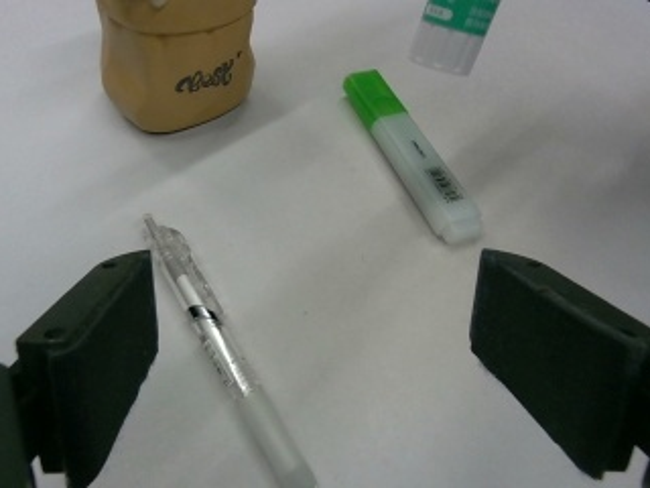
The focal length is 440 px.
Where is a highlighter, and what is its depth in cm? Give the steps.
Position in the image: (413, 155)
Edges: (395, 169), (430, 145)
Span in the image = √((430 - 395)² + (169 - 145)²) = 42 px
Physical span ≈ 2.3 cm
Depth = focal length · physical span / span in the image = 440 · 2.3 / 42 = 24.1 cm
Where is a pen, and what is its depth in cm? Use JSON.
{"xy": [220, 352], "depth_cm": 17.2}
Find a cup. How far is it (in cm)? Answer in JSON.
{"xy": [177, 59], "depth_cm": 20.5}
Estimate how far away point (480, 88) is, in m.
0.300
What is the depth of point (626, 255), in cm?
23.5
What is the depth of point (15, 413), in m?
0.055
